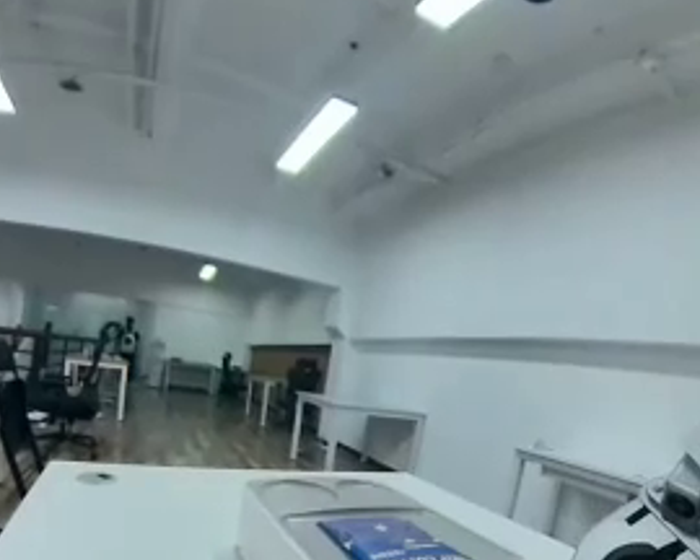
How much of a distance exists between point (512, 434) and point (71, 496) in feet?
9.275

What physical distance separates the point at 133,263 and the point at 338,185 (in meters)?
2.755

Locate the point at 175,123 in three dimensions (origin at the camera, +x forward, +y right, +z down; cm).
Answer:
(408.8, -178.6, -173.5)

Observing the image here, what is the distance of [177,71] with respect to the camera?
334.9 cm

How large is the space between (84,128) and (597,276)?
4887 mm

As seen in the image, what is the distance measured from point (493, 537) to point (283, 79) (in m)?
3.671

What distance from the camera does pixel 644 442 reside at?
5.929 ft

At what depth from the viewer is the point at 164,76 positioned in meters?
3.392

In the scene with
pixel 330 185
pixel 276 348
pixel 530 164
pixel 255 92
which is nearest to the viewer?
pixel 530 164

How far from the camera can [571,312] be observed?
2454mm

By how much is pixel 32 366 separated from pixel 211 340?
2433 millimetres

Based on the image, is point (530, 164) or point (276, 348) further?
point (276, 348)

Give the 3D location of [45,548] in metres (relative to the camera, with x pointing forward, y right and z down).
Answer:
(0.270, -0.317, 0.246)

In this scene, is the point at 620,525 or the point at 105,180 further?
the point at 105,180

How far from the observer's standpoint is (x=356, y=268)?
516.3cm

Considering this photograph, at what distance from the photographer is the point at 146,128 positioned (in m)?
4.141

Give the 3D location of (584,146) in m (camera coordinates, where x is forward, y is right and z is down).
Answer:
(2.685, 1.627, -1.032)

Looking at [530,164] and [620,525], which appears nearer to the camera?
[620,525]

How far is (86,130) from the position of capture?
3901mm

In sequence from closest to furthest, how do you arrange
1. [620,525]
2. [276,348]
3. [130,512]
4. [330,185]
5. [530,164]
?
[620,525] → [130,512] → [530,164] → [330,185] → [276,348]

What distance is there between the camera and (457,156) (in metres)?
3.615

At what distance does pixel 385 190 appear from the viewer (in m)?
4.524

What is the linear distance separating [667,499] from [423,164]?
394.1 cm
